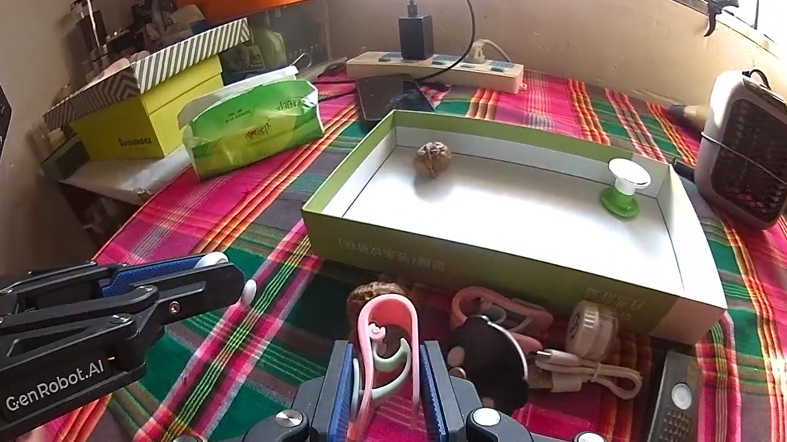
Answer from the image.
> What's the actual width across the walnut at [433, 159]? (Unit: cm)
2.5 centimeters.
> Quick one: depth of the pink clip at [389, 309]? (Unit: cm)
12.2 centimeters.
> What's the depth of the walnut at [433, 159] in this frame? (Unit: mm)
236 millimeters.
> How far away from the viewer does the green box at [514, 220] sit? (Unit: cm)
21.5 centimeters.
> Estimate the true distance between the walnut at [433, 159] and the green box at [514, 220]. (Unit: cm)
7.1 centimeters.
